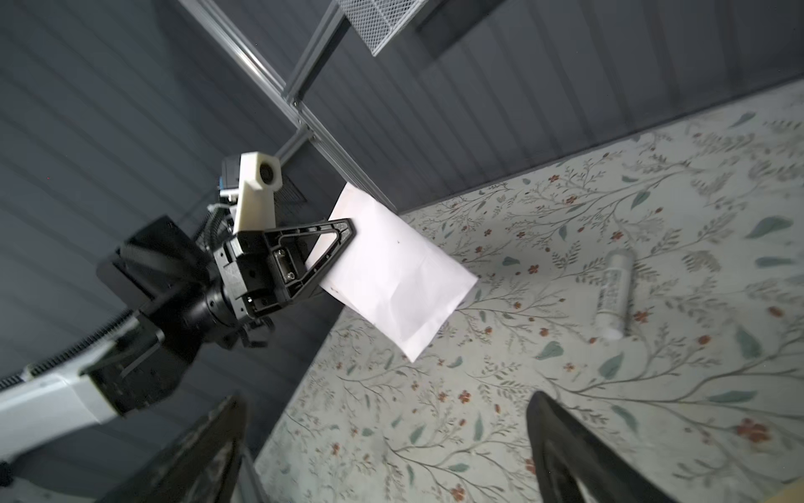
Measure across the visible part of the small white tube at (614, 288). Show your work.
Real size ≈ 10.4 cm
Edge pixels: (607, 338), (621, 249)
Size in pixels = √((621 - 607)² + (338 - 249)²) = 90 px
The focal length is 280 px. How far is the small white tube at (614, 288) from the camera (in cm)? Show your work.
Distance from the camera = focal length · real size / size in pixels = 280 · 10.4 / 90 = 32.4 cm
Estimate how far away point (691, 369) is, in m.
0.24
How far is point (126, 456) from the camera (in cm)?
56.0
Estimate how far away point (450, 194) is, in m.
0.81
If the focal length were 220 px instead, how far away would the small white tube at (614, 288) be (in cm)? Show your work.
Distance from the camera = focal length · real size / size in pixels = 220 · 10.4 / 90 = 25.4 cm
